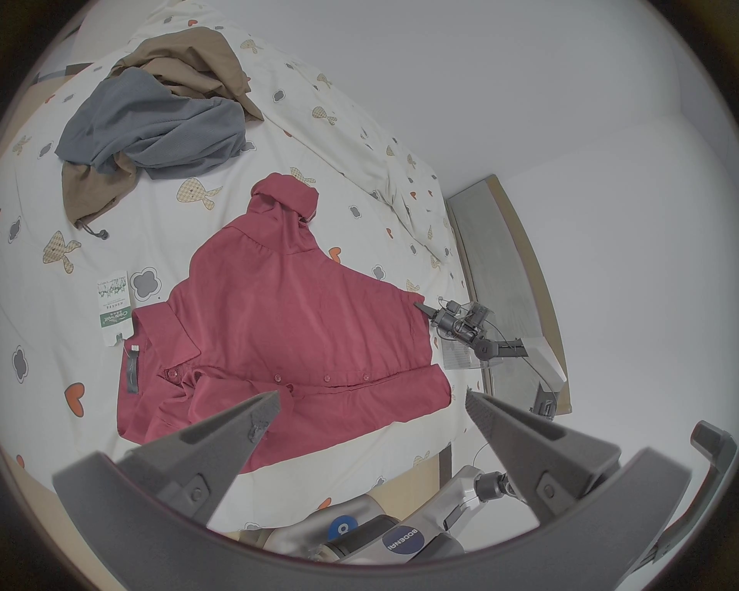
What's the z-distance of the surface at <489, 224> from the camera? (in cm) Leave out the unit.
110.5
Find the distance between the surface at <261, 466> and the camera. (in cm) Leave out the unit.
20.4
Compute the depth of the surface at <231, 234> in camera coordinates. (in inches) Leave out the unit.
9.6
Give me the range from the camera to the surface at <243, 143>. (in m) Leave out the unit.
0.317
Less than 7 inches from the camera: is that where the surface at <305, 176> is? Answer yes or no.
No.
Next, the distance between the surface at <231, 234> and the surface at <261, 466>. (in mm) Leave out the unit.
332
